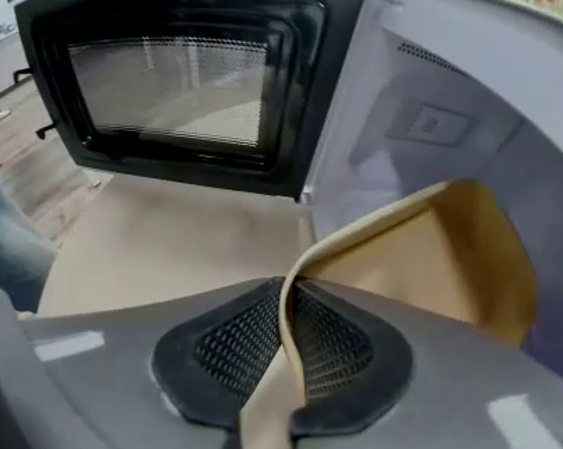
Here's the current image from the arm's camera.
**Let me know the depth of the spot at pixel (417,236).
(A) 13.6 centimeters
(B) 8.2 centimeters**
A

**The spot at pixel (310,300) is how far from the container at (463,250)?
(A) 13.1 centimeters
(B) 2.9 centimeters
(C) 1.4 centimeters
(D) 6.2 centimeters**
A

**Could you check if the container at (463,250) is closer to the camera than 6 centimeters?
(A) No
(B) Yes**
A

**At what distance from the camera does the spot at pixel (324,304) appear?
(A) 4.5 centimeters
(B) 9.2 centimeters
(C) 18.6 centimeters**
B

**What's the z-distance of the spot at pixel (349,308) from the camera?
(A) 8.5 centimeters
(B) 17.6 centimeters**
A

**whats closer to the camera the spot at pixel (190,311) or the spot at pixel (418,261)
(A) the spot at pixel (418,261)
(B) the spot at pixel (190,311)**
B

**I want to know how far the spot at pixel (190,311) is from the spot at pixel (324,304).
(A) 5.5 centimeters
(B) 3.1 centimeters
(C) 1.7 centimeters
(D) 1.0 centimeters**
A

